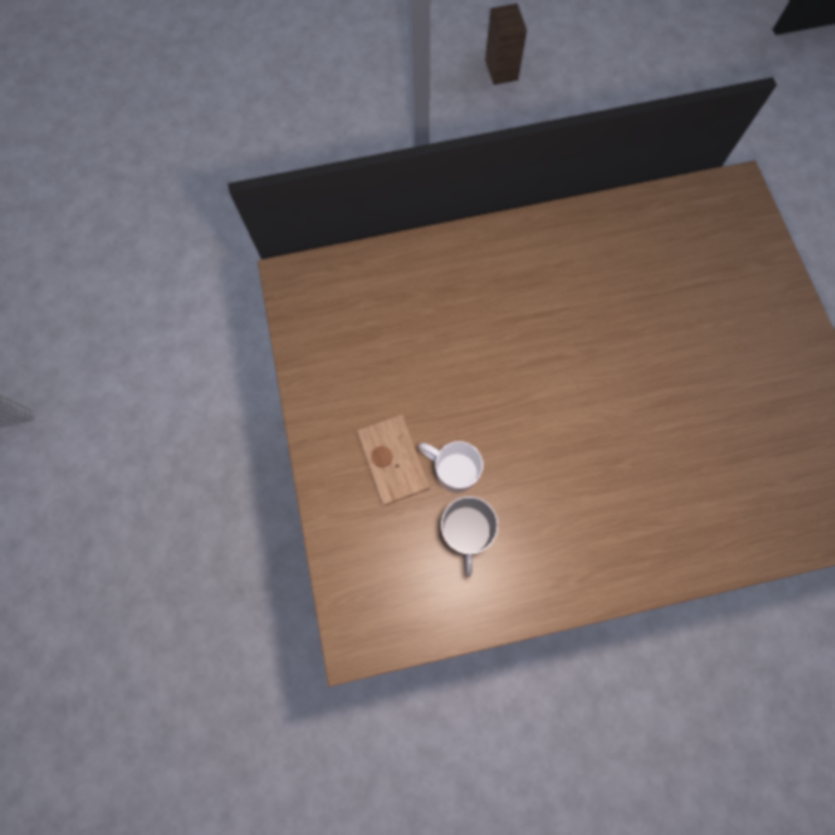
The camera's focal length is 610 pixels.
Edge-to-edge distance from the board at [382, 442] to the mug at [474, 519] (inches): 2.0
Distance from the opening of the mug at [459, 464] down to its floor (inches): 2.7
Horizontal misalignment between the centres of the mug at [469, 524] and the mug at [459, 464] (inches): 3.8
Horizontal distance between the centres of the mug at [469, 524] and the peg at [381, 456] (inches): 7.3
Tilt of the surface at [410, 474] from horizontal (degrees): 0
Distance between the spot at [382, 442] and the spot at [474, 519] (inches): 7.9
